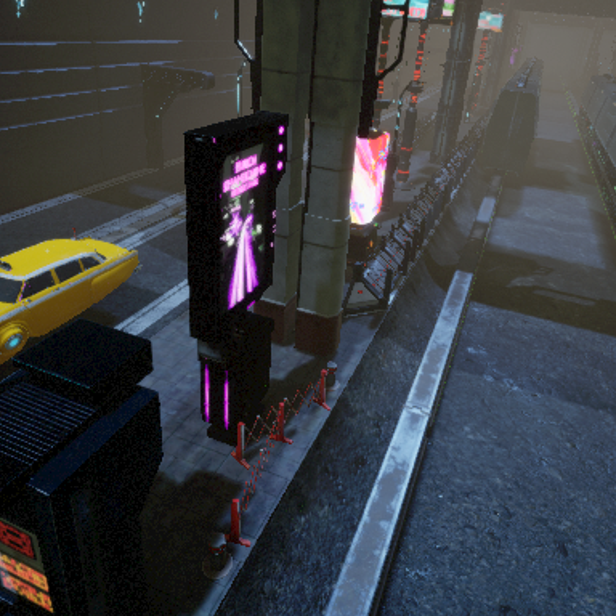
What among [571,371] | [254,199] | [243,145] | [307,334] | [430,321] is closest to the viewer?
[243,145]

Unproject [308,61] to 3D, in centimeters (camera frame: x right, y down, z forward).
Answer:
(2, -517, 1015)

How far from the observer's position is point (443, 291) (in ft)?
60.2

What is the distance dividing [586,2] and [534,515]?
53.9 meters

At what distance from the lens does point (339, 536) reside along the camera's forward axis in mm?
10013

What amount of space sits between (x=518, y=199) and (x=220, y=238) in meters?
25.4

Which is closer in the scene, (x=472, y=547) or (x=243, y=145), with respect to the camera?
(x=243, y=145)

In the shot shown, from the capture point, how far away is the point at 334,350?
12889mm

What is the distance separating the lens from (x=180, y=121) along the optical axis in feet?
88.5

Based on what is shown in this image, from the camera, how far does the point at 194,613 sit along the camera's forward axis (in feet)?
25.7

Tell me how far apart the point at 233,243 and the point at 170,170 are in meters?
18.8

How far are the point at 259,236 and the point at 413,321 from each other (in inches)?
325

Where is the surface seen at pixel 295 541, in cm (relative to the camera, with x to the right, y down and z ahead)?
(-16, 394, 952)

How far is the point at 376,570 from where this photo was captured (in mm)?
8839

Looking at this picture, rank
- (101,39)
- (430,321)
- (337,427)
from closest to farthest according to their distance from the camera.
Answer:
(337,427)
(430,321)
(101,39)

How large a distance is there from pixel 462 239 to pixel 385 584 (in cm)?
1640

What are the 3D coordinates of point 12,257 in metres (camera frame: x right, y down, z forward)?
(-6.58, -1.22, 11.89)

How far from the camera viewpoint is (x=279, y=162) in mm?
8833

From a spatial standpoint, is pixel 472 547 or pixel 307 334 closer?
pixel 472 547

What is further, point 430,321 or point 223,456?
point 430,321

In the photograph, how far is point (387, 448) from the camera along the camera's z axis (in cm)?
1103

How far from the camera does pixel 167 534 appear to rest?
882cm

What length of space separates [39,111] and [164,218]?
6.05 meters
